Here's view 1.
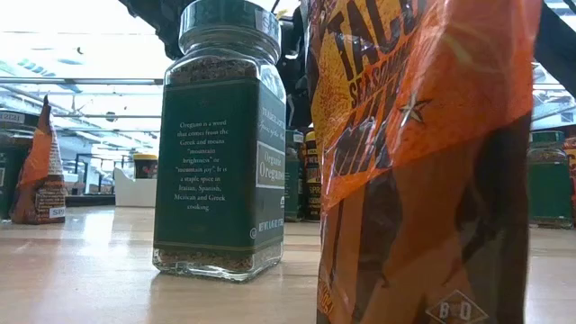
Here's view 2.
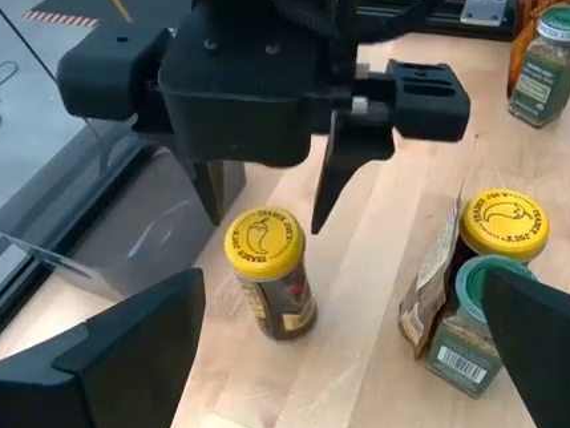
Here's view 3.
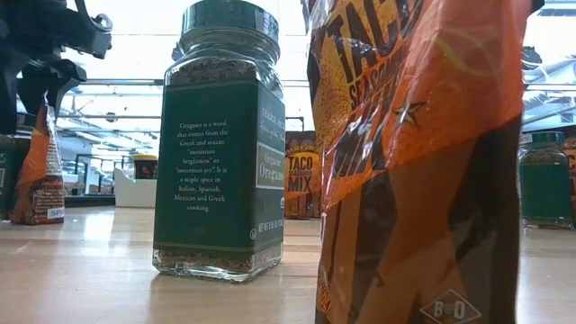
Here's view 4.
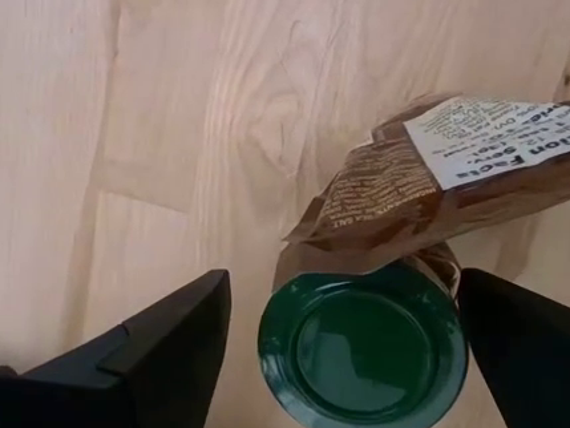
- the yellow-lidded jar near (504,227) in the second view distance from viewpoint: 242 mm
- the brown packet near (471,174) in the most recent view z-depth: 82 mm
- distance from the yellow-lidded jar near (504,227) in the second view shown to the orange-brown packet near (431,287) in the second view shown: 54 mm
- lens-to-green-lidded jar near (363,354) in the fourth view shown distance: 86 mm
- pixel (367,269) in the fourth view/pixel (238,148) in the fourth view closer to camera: Pixel (367,269) in the fourth view
